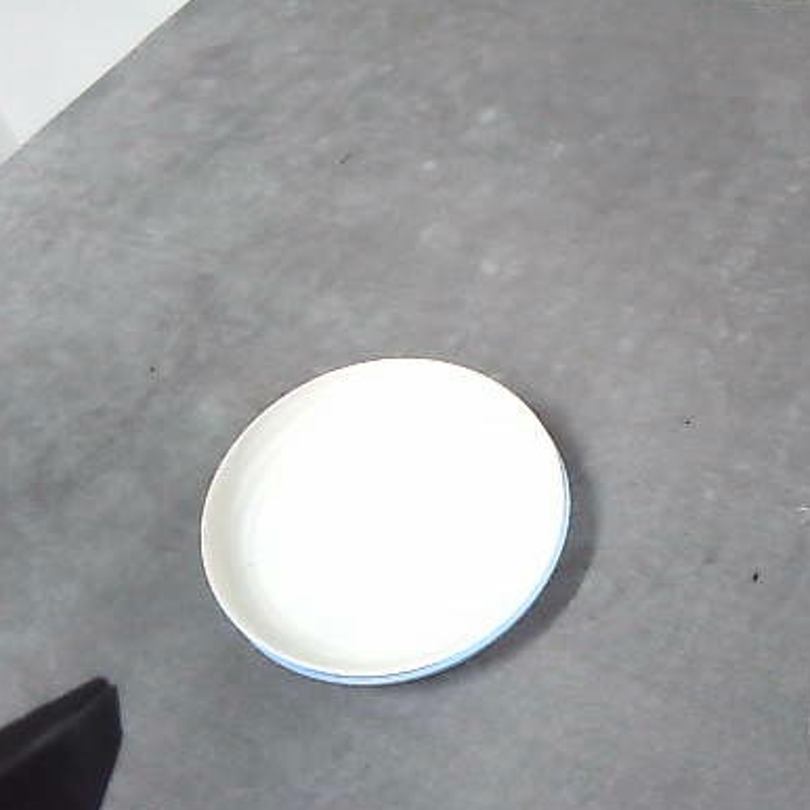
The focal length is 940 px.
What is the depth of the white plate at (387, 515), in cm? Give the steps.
True span ~ 19.9 cm
Edges: (234, 621), (536, 420)
Apparent span = sqrt((536 - 234)**2 + (621 - 420)**2) = 363 px
Distance = focal length * true span / apparent span = 940 * 19.9 / 363 = 51.5 cm
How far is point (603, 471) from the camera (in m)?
0.54
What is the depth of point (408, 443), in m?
0.57
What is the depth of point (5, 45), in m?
1.32
